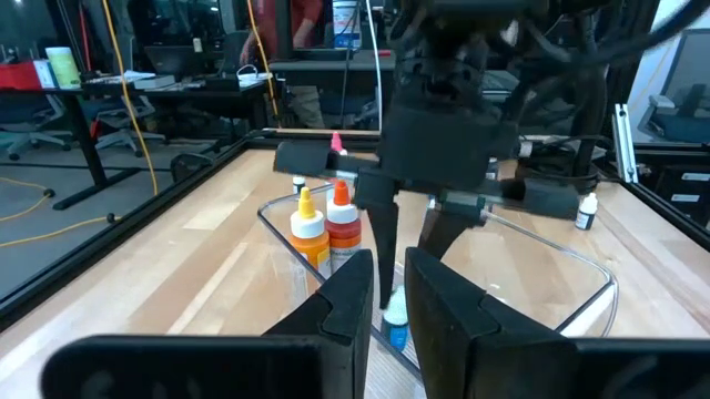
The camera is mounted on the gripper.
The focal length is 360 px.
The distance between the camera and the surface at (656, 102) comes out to 130.7cm.
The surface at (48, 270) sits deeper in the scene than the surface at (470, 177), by 18.7cm.
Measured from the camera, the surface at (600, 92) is 50.4cm away.
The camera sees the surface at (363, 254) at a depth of 10.0cm.
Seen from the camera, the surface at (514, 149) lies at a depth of 18.2cm.
